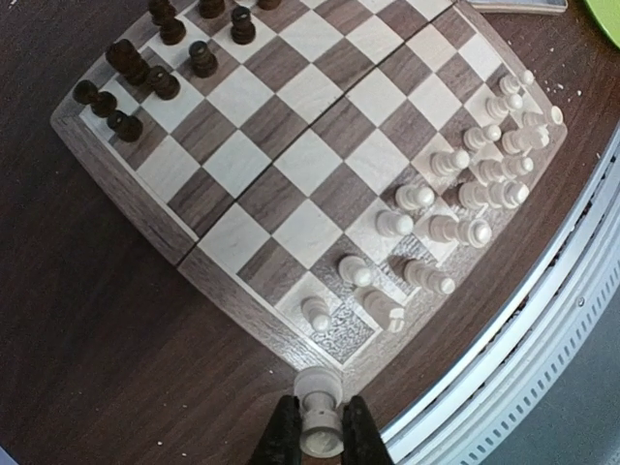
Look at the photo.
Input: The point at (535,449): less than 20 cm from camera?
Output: No.
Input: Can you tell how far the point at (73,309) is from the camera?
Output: Estimated at 19.6 cm.
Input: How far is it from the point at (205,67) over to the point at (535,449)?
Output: Straight line: 47.2 cm.
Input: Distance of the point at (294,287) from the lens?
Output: I'd estimate 19.1 cm.
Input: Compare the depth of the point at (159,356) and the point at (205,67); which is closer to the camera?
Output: Should be the point at (205,67).
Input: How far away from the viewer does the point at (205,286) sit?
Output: Its depth is about 18.4 cm.
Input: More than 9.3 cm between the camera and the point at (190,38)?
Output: Yes.
